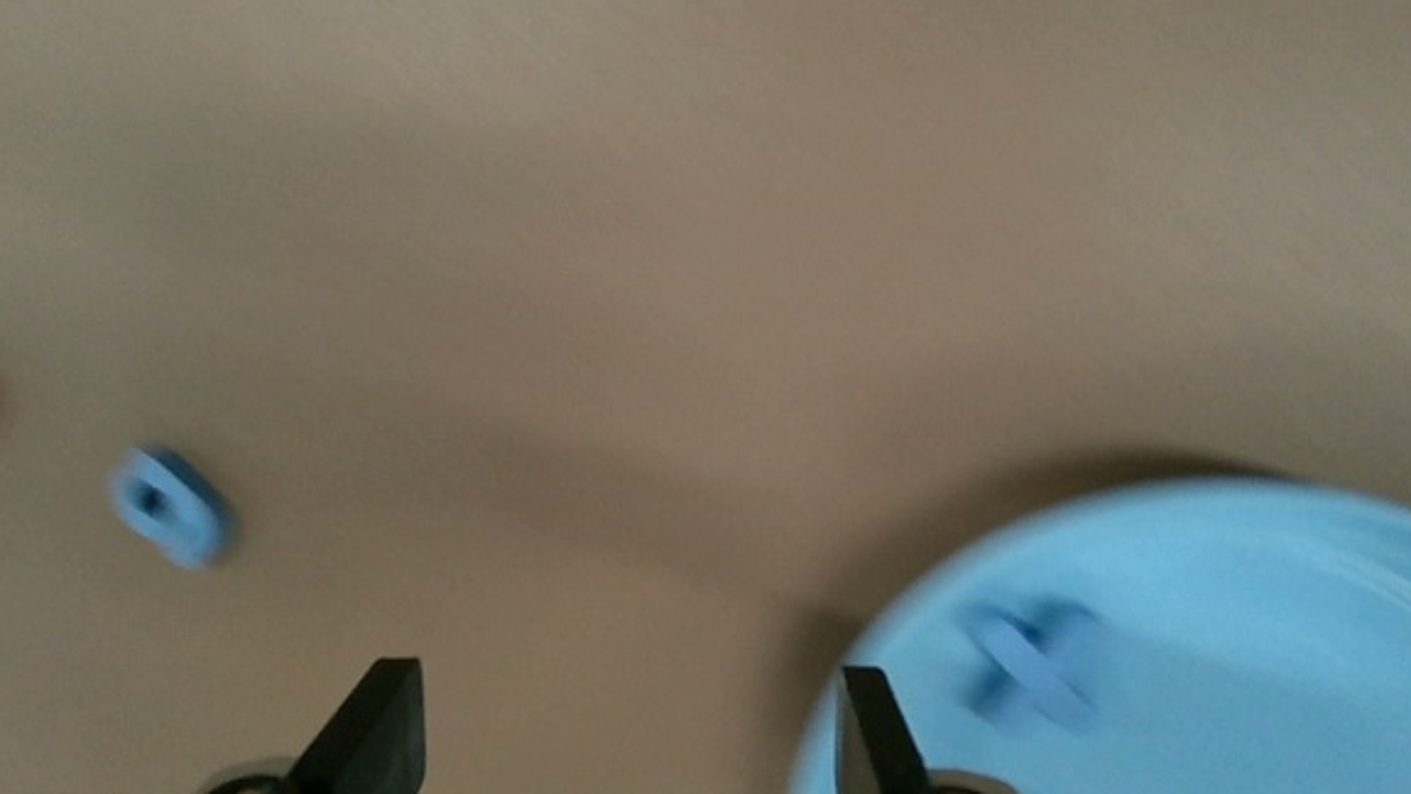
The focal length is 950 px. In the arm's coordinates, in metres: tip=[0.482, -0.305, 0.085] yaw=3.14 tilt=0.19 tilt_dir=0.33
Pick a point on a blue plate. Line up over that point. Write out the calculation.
Blue plate: at (1265, 672)
Where the gripper would land: (712, 549)
Offset right in the picture: about 0.137 m
Offset up in the picture: about -0.025 m
Picture right, in the arm's axes = (cos(yaw), sin(yaw)) = (cos(3.14), sin(3.14)) = (-1.000, 0.002)
Picture up, in the arm's axes = (-sin(yaw), cos(yaw)) = (-0.002, -1.000)
Move = offset right * picture right + offset up * picture up = 0.137 * (-1.000, 0.002) + (-0.025) * (-0.002, -1.000) = (-0.137, 0.025) m
Target = tip + move = (0.482, -0.305) + (-0.137, 0.025) = (0.345, -0.280) m
Distance to move = sqrt((-0.137)^2 + 0.025^2) = 0.139 m
Lined up before moving (within 0.02 m)? 0.139 >= 0.02, so no
